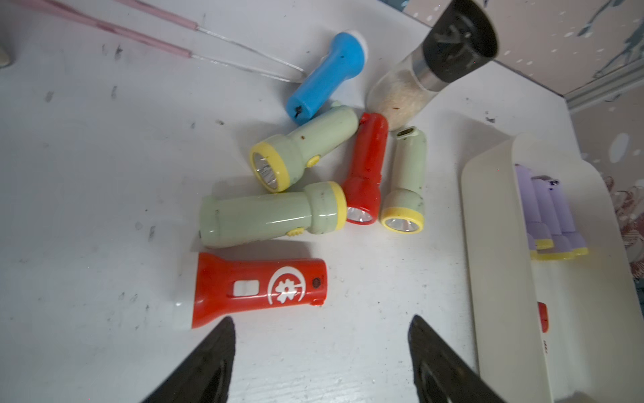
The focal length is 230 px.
Question: Do you know how far the fingertips are from the cream tray seen at [495, 244]? Tell me briefly.
Answer: 0.276 metres from the fingertips.

Question: What translation of the gripper, in its own frame, lands the fingertips on the red flashlight seen at [365, 161]? Tell me briefly.
Answer: I'd say 0.047 metres right, 0.012 metres up and 0.166 metres forward.

